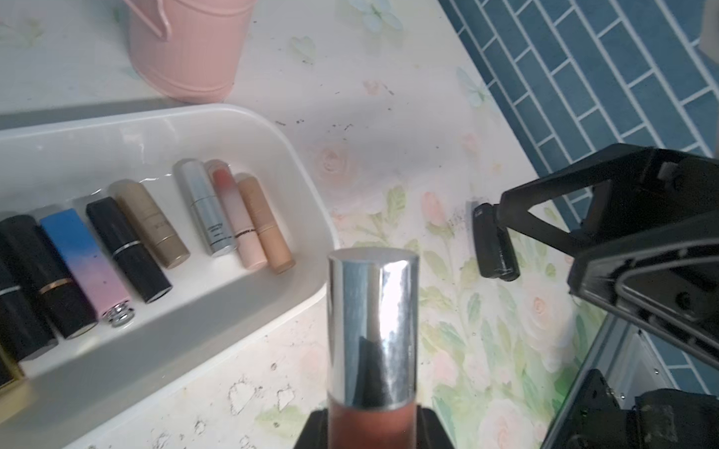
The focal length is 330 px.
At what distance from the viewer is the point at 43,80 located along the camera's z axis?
0.891ft

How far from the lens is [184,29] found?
25.7cm

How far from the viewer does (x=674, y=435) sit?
0.334 m

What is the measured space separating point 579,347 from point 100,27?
70.6cm

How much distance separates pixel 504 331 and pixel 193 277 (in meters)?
0.379

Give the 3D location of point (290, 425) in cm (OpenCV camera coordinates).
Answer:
(-5.5, 15.2, 27.1)

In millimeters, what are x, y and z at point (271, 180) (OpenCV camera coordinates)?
(-85, -39, 328)

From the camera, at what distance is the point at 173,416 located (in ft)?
0.780

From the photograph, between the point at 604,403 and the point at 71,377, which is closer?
the point at 71,377

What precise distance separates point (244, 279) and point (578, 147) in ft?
2.043

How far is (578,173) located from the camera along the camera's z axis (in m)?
0.165

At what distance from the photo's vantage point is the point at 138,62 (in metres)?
0.301

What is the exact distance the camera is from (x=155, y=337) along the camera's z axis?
24.8 centimetres

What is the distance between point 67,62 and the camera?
0.284 metres

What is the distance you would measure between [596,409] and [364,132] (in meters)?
0.486

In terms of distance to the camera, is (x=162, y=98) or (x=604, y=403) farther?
(x=604, y=403)

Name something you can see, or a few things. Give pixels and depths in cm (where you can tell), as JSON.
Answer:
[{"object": "floral desk", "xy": [369, 138], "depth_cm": 43.8}, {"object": "lipstick", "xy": [372, 318]}]

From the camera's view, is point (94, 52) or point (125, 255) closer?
point (125, 255)
